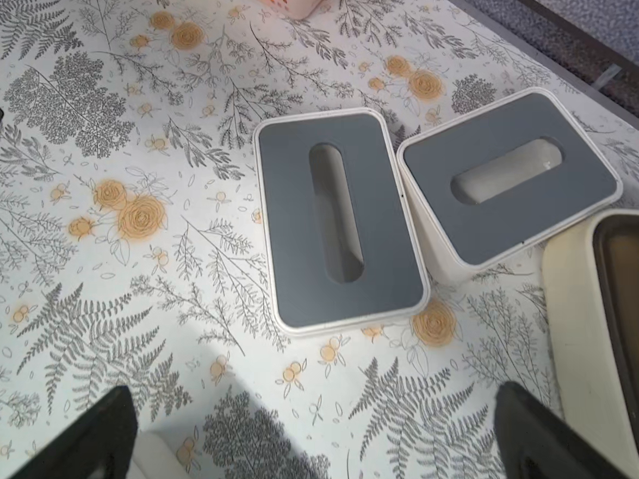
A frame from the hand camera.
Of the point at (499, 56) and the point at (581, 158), the point at (499, 56) is lower.
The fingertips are 23.6 cm off the work surface.
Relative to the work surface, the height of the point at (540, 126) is 5.7 cm.
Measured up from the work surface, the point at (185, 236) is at 0.0 cm.
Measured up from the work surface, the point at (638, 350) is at 7.0 cm.
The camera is 34.3 cm above the work surface.
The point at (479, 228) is 5.7 cm above the work surface.
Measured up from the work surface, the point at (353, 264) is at 5.2 cm.
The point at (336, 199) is 4.9 cm above the work surface.
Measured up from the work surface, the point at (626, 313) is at 7.0 cm.
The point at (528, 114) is 5.7 cm above the work surface.
